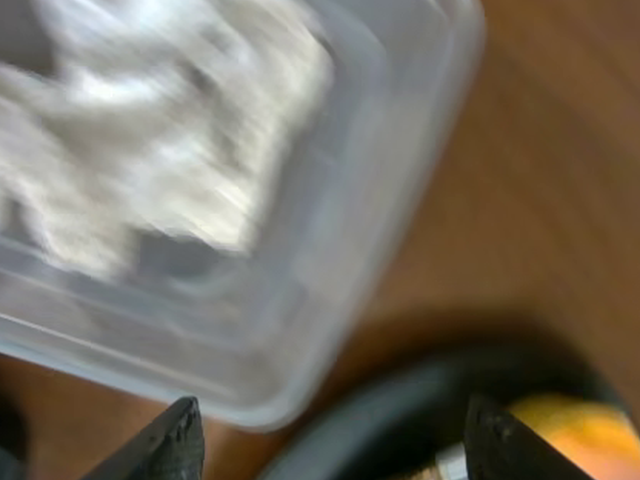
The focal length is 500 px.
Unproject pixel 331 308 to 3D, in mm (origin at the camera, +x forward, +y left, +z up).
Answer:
(297, -7, -41)

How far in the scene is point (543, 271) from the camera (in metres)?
0.343

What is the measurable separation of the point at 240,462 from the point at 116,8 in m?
0.245

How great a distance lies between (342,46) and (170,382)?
204mm

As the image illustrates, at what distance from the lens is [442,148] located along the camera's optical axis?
1.011 ft

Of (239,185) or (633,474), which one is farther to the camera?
(633,474)

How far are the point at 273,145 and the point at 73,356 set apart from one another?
14.8 cm

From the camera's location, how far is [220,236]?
25.7cm

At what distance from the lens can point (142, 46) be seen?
0.740 feet

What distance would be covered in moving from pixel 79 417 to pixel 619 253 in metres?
0.372

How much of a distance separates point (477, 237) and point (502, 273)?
3.2cm

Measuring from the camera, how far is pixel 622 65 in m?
0.343

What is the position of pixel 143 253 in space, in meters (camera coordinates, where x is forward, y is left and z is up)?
(0.251, 0.087, -0.007)

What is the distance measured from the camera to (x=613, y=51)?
339 millimetres

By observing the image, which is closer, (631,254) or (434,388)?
(434,388)

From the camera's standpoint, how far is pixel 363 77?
0.284 meters

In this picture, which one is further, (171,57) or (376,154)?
(376,154)

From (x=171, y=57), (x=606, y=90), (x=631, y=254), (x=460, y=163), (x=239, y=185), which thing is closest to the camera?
(x=171, y=57)

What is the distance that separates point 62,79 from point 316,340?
18.6cm

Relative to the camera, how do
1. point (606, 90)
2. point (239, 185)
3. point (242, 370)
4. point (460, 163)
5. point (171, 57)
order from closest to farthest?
1. point (171, 57)
2. point (239, 185)
3. point (242, 370)
4. point (460, 163)
5. point (606, 90)

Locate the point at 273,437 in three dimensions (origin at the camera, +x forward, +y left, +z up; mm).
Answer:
(296, 28, -117)

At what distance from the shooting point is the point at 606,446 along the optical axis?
12.33 inches

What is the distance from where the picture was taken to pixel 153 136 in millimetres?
233
